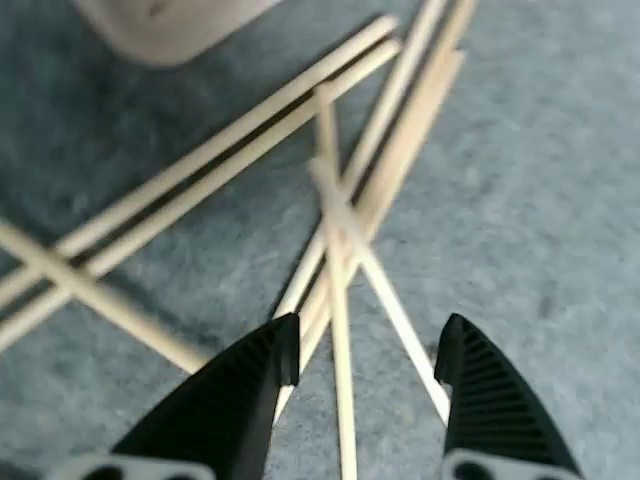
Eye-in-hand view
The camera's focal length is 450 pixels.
what depth is the spot at (158, 422) at
About 0.083 metres from the camera.

does the spot at (174, 420) exceed 0.04 metres in distance from the camera
Answer yes or no.
Yes

How far would I have to move to get from the spot at (174, 420) to the spot at (309, 289) in a straight line?
roughly 0.082 metres

Checking: how far is the spot at (438, 307) from my camera right now?
About 0.174 metres from the camera.

Need depth of the spot at (95, 393) from the camera.
Its depth is about 0.145 metres.

How far away from the viewer does the spot at (243, 267) sit?
The camera is 0.155 metres from the spot at (243, 267).

